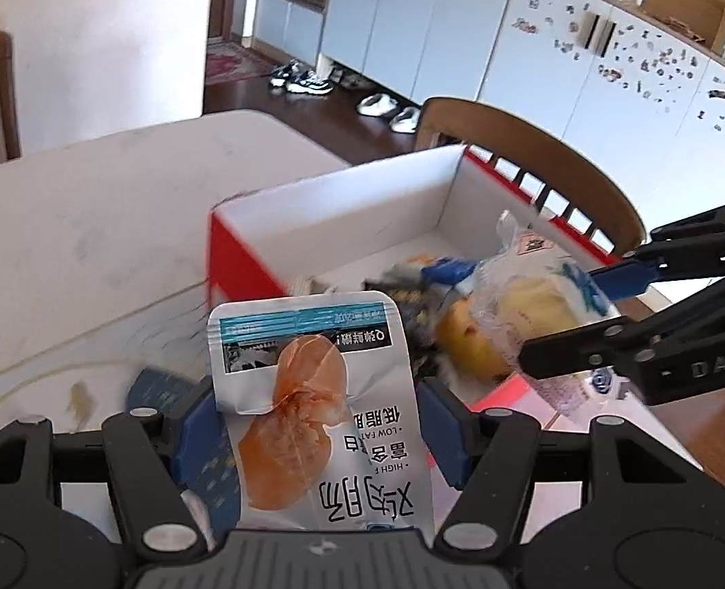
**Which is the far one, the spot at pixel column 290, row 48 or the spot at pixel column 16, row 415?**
spot at pixel column 290, row 48

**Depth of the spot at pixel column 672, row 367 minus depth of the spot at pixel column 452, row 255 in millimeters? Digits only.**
-398

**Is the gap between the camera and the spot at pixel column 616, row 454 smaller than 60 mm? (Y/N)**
N

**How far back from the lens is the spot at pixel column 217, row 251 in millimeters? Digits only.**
348

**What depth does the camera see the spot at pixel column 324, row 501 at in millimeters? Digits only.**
137

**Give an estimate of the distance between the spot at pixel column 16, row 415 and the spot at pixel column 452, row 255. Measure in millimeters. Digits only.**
441

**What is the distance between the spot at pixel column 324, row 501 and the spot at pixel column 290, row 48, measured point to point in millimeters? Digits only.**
3052

